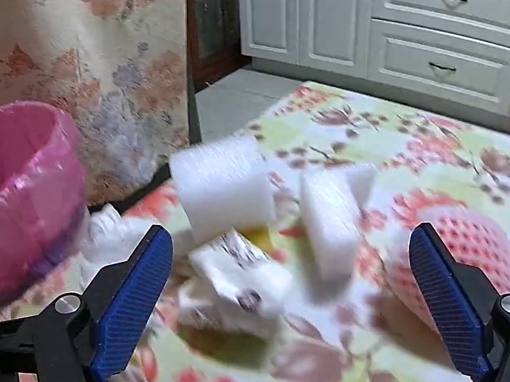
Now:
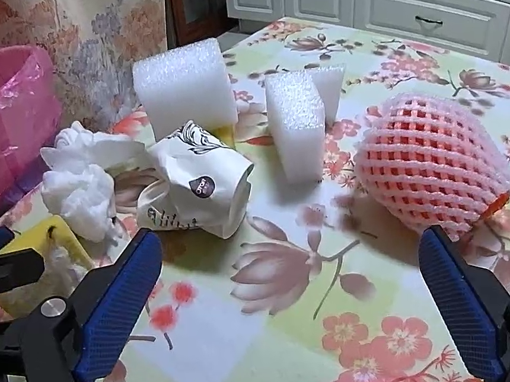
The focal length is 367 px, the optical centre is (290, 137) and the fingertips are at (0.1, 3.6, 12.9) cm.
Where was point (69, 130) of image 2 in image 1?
[104, 217]
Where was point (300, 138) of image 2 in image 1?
[337, 247]
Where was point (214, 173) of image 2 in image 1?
[261, 289]
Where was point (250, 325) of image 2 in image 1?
out of view
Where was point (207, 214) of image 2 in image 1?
[252, 322]
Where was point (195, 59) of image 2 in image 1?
[236, 161]
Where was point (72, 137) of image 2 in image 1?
[107, 226]
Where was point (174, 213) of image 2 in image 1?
[219, 319]
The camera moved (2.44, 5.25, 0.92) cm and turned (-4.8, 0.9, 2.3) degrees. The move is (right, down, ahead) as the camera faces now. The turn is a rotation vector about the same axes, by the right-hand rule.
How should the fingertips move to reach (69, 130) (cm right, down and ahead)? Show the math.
Same point in image 1: (104, 217)
Lens distortion: too large to triangulate
Estimated depth ≈ 25.4 cm
Right of the camera ≈ -17.6 cm
Down from the camera ≈ -0.6 cm
From the fingertips = (right, down, depth) - fingertips = (-17.6, -0.6, 25.4) - (0.1, 3.6, 12.9) = (-17.7, -4.2, 12.5) cm
Between the fingers? no
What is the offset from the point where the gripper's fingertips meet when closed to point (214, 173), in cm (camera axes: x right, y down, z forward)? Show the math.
Same point in image 1: (261, 289)
Lens distortion: too large to triangulate
Estimated depth ≈ 20.0 cm
Right of the camera ≈ -4.3 cm
Down from the camera ≈ 2.0 cm
From the fingertips = (right, down, depth) - fingertips = (-4.3, 2.0, 20.0) - (0.1, 3.6, 12.9) = (-4.4, -1.6, 7.1) cm
Between the fingers? no
